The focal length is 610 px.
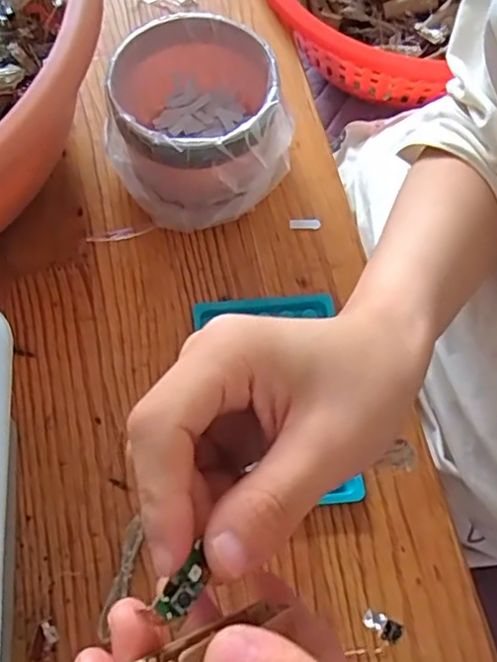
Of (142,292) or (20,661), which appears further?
(142,292)

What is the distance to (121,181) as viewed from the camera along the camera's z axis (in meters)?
0.449

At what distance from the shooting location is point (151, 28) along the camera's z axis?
1.320 ft

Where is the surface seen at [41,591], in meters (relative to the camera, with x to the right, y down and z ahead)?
(-0.116, 0.143, 0.363)

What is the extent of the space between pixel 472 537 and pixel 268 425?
29.3 cm

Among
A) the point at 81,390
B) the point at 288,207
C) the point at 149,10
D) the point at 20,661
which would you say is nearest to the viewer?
the point at 20,661

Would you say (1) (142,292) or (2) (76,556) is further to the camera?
(1) (142,292)

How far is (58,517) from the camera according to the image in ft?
1.251

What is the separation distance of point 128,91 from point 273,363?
1.094ft

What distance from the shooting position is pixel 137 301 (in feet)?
1.398

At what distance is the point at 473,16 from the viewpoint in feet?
1.063

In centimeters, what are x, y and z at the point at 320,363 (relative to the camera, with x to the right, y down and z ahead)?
(2.2, 0.9, 19.2)

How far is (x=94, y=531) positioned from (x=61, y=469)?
4.2cm

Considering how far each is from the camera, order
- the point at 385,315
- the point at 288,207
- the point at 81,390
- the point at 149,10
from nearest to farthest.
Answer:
1. the point at 385,315
2. the point at 81,390
3. the point at 288,207
4. the point at 149,10

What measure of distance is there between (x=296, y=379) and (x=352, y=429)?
0.85 inches

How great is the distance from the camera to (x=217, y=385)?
7.00 inches

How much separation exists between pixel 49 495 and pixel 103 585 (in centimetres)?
6.0

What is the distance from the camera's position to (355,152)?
0.491 m

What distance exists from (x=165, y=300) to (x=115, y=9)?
11.53 inches

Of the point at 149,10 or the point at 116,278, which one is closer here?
the point at 116,278

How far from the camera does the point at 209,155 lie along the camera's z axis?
37.1 cm

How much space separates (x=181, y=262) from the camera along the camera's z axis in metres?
0.436

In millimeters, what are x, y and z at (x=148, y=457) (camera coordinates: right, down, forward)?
(-27, 33, 168)
